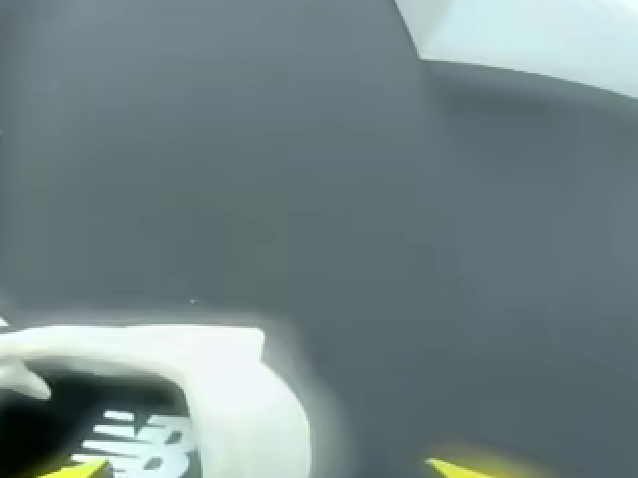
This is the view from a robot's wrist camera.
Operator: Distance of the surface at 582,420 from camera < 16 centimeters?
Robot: No
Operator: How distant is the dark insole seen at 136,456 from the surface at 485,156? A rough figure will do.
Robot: 24 centimeters
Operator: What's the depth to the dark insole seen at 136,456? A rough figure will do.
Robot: 13 centimeters
